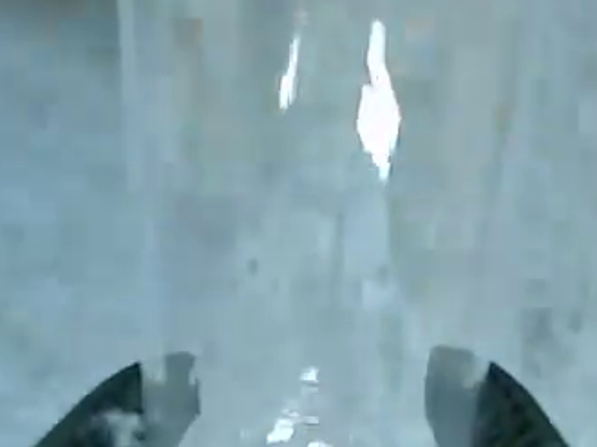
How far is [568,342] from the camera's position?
0.780ft

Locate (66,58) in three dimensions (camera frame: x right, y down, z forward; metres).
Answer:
(-0.056, -0.040, 0.202)

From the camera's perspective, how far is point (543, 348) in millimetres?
237

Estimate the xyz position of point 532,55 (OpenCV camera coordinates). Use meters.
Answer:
(0.063, -0.045, 0.216)

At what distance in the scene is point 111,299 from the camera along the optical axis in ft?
0.713

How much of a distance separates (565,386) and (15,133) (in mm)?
169

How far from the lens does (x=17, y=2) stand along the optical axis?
0.649ft

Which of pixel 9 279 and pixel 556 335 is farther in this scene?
pixel 556 335

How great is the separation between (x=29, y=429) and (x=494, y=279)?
0.438 feet

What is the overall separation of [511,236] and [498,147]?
3.0 cm

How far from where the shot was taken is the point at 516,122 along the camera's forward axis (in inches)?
8.62

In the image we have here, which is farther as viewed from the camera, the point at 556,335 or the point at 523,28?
the point at 556,335

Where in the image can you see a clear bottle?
(319,151)

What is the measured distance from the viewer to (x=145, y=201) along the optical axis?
20.9cm

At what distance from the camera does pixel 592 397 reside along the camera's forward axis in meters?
0.243

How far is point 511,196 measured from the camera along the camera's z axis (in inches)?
8.84

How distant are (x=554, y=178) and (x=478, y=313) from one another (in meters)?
0.044
